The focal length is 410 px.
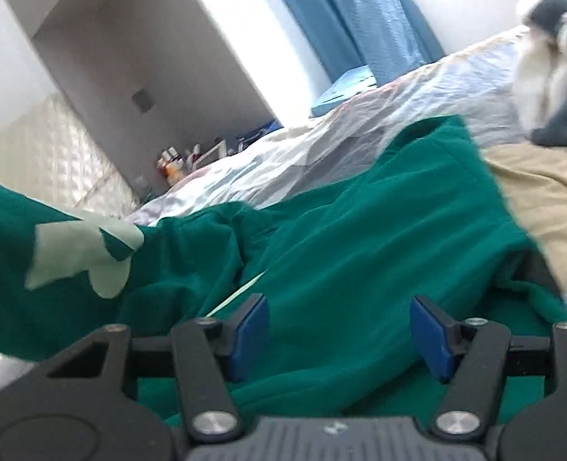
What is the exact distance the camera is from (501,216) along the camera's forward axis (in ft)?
0.964

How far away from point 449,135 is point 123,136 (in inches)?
52.11

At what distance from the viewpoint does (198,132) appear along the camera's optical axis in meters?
1.667

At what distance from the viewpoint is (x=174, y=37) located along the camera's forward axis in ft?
4.728

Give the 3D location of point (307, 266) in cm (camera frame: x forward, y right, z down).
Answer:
(37.6, 2.2, 3.3)

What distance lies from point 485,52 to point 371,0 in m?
0.914

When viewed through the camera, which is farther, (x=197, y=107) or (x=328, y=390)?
(x=197, y=107)

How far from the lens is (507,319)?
23.7 centimetres

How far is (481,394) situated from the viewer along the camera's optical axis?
60 mm

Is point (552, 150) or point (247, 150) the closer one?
point (552, 150)

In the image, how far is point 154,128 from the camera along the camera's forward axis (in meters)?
1.595

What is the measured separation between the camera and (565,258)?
0.823 feet

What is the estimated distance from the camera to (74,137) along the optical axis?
125.6cm

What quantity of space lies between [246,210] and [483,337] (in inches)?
21.18

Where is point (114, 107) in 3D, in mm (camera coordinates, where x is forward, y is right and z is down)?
(1443, -661, -455)

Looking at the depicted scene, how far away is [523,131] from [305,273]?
295mm

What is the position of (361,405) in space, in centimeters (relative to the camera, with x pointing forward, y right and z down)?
(24.9, 4.8, 11.5)

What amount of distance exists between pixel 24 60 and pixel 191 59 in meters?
0.664

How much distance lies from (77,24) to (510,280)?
1.697 meters

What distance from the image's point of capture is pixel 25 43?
1189 millimetres

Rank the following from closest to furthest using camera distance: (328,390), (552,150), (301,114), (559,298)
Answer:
(559,298) → (328,390) → (552,150) → (301,114)

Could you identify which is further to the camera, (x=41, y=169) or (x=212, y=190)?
(x=41, y=169)

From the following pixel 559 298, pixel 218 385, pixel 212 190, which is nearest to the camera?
pixel 218 385
